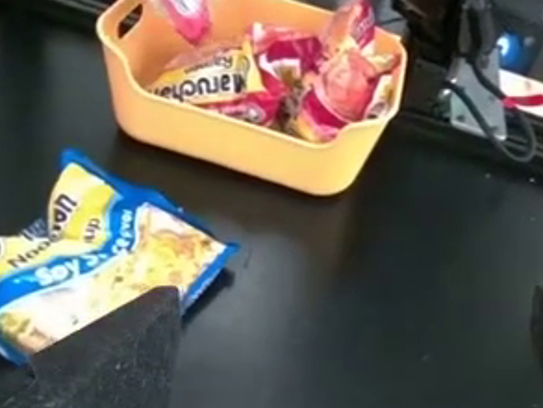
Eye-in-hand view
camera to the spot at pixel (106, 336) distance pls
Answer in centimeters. I'd estimate 8.5 centimeters.
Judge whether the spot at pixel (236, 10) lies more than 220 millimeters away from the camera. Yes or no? yes
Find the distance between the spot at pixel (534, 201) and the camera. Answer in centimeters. Depth: 48.6 centimeters.
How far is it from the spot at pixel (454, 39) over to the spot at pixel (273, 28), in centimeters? Around 15.3 centimeters.
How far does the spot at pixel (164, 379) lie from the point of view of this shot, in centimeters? It's roughly 9.7 centimeters from the lens.
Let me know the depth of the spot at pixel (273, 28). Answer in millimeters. About 427 millimeters from the camera.
